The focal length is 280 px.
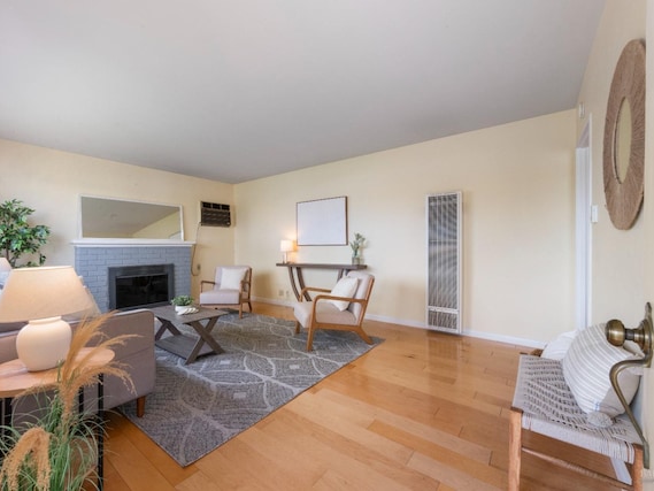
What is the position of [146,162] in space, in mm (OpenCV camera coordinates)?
(-2823, -1290, 4187)

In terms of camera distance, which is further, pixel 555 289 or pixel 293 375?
pixel 555 289

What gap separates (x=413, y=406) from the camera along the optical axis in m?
1.91

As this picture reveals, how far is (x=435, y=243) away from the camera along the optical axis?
11.4 feet

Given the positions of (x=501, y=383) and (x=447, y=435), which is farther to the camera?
(x=501, y=383)

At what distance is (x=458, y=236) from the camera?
3327 millimetres

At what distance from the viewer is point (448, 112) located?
113 inches

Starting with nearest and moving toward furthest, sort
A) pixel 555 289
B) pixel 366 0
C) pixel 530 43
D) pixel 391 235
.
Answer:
1. pixel 366 0
2. pixel 530 43
3. pixel 555 289
4. pixel 391 235

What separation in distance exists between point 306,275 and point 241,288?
1.08m

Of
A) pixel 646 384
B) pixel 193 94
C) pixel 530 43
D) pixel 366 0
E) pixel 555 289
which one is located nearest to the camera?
pixel 646 384

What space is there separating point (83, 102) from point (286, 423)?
3211 millimetres

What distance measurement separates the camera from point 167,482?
1266mm

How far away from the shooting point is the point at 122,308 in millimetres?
4042

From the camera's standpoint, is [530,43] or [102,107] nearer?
[530,43]

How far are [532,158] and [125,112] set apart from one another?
13.7 ft

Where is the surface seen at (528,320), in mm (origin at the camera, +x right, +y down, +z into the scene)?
(2125, 794, 3081)

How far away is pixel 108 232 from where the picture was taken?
13.1 ft

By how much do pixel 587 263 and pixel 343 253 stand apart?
8.94ft

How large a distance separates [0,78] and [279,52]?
87.0 inches

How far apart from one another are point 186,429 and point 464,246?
3.25 metres

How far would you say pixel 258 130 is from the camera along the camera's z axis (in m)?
3.16

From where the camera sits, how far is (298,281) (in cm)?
471

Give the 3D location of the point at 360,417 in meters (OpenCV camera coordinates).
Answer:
(0.20, 1.09, 1.78)
